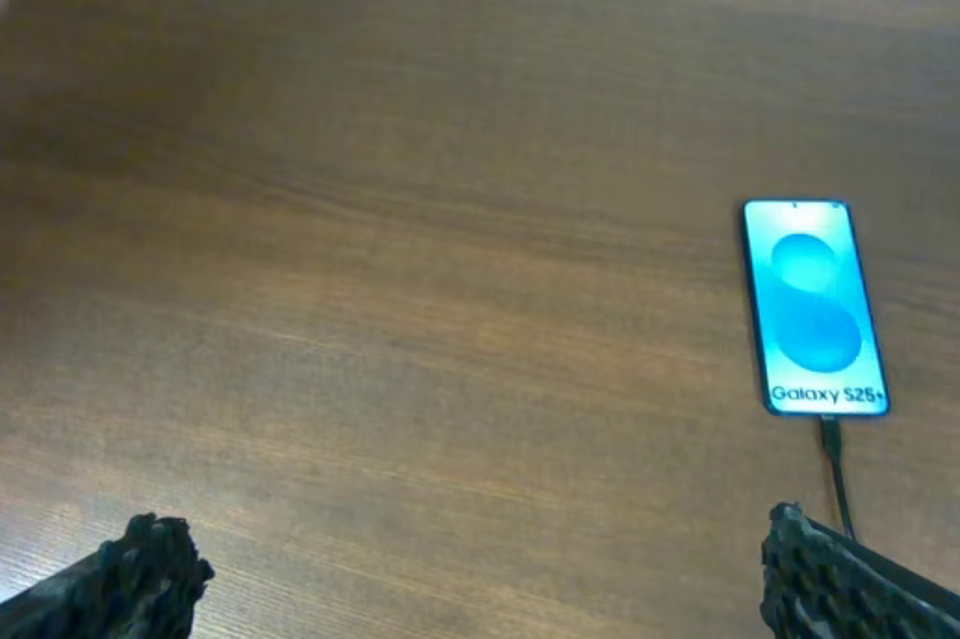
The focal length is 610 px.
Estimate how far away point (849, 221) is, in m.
0.426
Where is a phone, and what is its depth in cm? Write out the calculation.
Position in the image: (821, 365)
Edge pixels: (754, 316), (868, 301)
Apparent size = √((868 − 754)² + (316 − 301)²) = 115 px
Actual size ≈ 7.8 cm
Depth = focal length × actual size / apparent size = 610 × 7.8 / 115 = 41.4 cm
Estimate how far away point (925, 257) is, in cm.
41.9
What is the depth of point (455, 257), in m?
0.428
